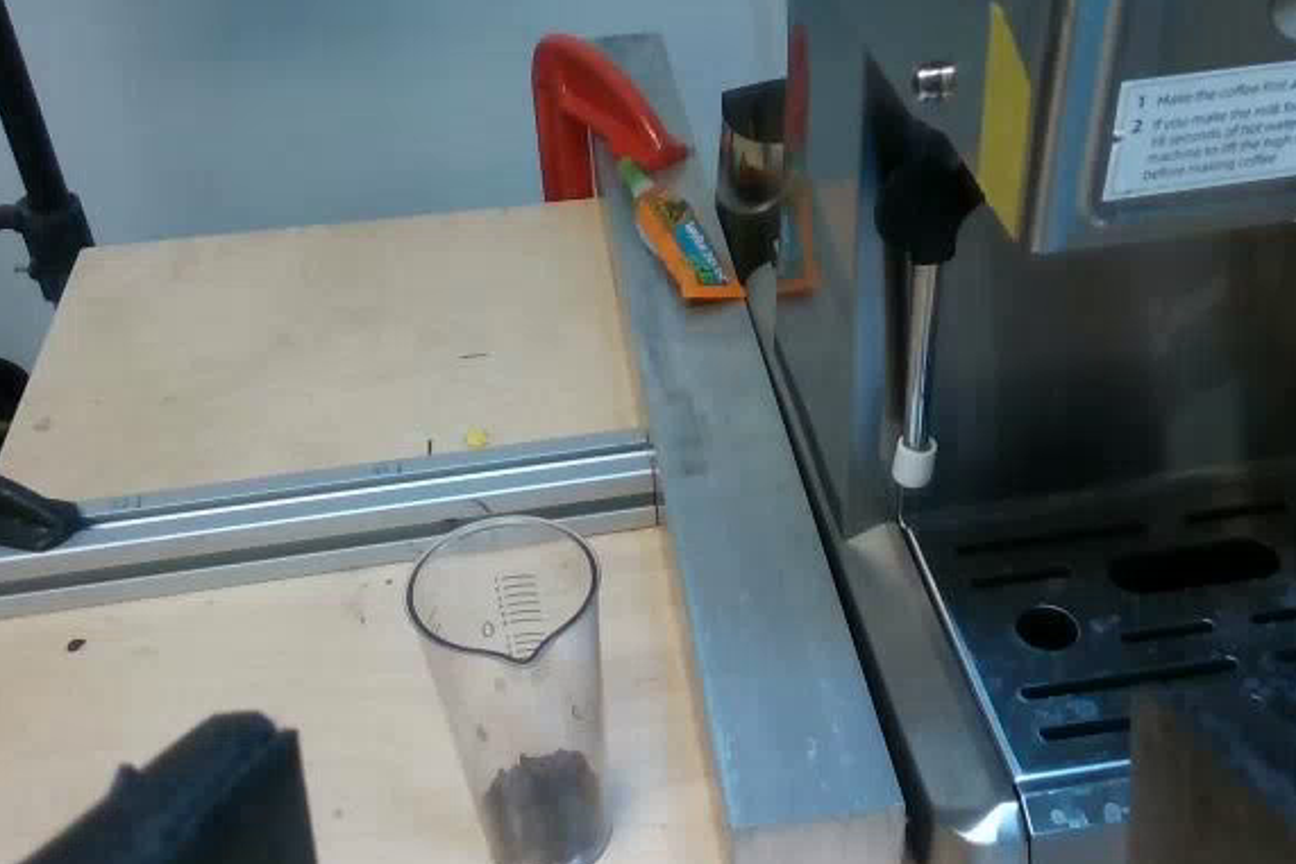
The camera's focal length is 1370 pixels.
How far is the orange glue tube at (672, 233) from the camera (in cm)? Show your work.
Physical size ≈ 2.4 cm
Opposite edges: (649, 249), (695, 219)
Size in pixels = √((695 - 649)² + (249 - 219)²) = 55 px
Distance from the camera = focal length × physical size / size in pixels = 1370 × 2.4 / 55 = 59.8 cm
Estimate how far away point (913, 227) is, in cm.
38.3
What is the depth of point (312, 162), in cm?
126.5
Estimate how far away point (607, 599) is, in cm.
52.3
